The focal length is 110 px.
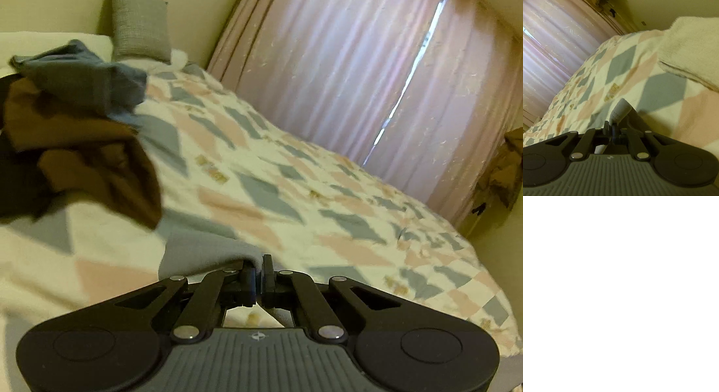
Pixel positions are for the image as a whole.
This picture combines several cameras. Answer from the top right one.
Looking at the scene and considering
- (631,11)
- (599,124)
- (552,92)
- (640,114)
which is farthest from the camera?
(552,92)

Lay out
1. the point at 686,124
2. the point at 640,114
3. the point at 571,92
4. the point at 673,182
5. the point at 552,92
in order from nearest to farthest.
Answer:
the point at 673,182 < the point at 686,124 < the point at 640,114 < the point at 571,92 < the point at 552,92

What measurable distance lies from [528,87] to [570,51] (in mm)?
1008

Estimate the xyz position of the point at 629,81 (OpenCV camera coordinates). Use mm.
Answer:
(30, -59, 399)

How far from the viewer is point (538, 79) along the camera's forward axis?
1514mm

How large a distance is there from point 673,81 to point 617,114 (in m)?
0.195

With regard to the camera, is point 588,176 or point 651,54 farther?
point 651,54

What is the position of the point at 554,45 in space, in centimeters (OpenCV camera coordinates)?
(-103.5, -84.0, 140.7)

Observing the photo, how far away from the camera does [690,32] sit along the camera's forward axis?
0.210m

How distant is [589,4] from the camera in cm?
124.5

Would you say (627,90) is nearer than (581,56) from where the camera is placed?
Yes

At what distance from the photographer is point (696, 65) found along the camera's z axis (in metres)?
0.188

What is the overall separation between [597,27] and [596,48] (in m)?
0.381

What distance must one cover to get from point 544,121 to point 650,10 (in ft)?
6.654

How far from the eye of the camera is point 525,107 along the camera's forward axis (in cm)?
154.6

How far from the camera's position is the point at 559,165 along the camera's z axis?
0.141 feet

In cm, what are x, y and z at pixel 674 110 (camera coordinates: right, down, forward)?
(11.3, 2.6, 21.9)

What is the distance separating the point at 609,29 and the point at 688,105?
1873 mm

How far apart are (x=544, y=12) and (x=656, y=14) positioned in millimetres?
1733

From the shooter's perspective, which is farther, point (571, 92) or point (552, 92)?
point (552, 92)

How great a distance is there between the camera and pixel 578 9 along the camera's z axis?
130.1 cm

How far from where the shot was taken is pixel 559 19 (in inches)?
49.01

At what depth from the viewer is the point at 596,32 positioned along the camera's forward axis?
5.241ft
